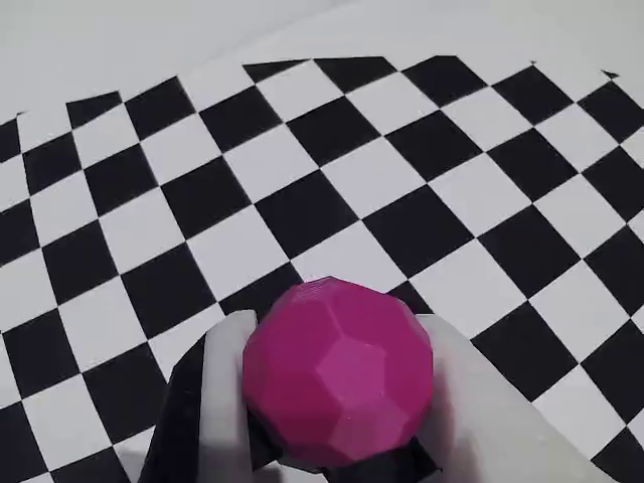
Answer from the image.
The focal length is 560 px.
Looking at the surface at (610,172) and the surface at (557,62), the camera sits closer to the surface at (610,172).
Looking at the surface at (425,272) and the surface at (485,131), the camera sits closer to the surface at (425,272).
Looking at the surface at (152,331) and the surface at (311,24), the camera sits closer to the surface at (152,331).
Judging by eye, the surface at (114,114) is 0.16 metres from the camera.
The estimated distance from the surface at (557,62) to the surface at (425,272) is 0.09 metres.
